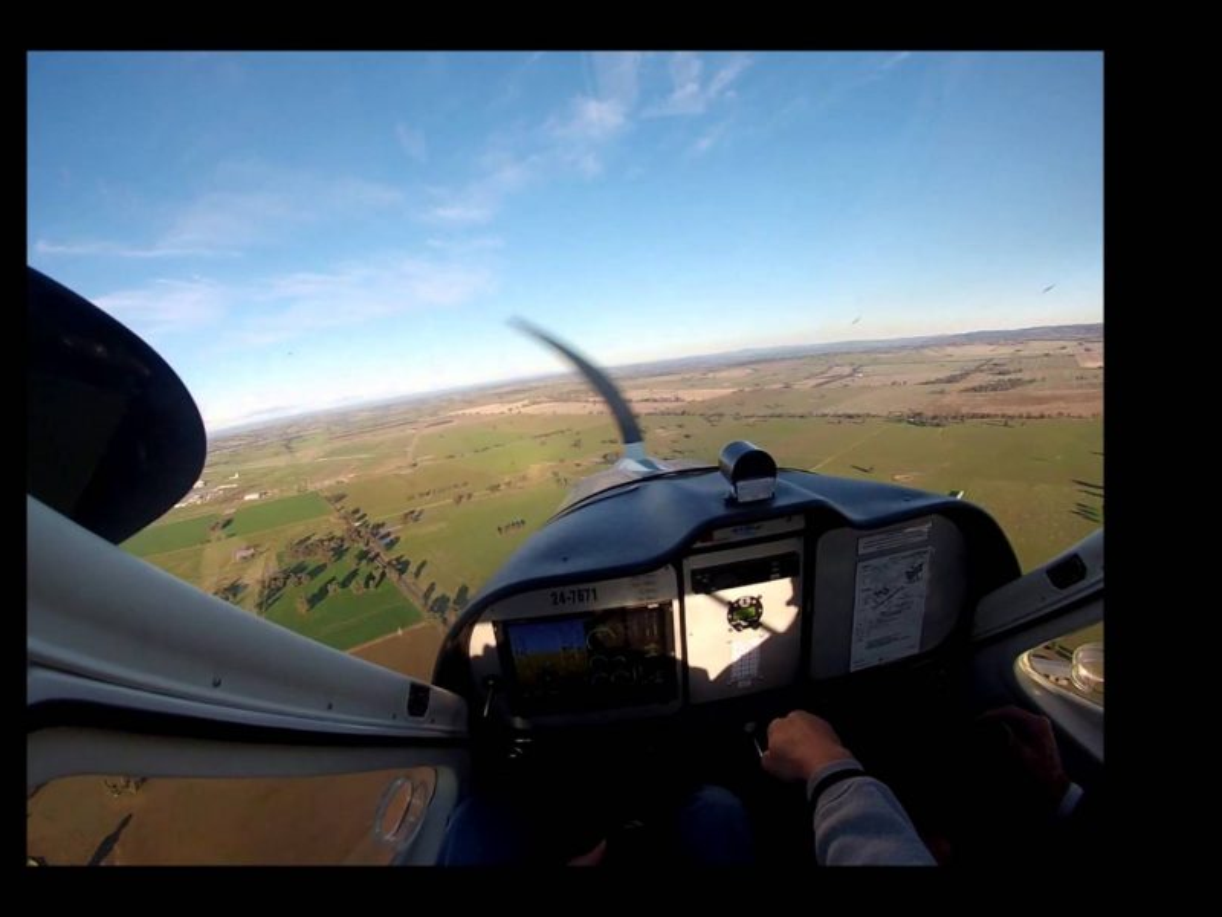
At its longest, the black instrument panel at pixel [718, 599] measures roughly 0.89 m.
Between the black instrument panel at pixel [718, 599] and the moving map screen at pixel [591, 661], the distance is 0.22 m.
